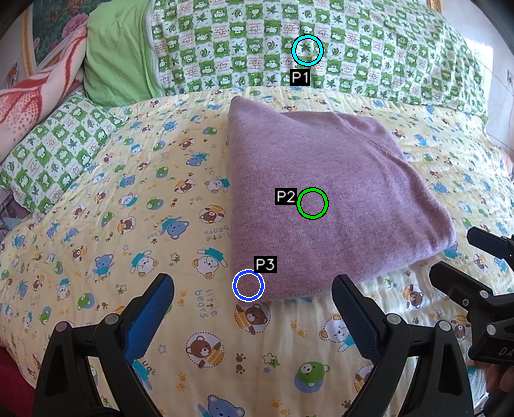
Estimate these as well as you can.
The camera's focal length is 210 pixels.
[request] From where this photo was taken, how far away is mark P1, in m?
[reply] 0.415 m
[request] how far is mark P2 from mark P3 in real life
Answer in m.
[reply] 0.095 m
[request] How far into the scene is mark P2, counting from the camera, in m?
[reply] 0.190 m
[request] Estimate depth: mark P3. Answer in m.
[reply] 0.157 m
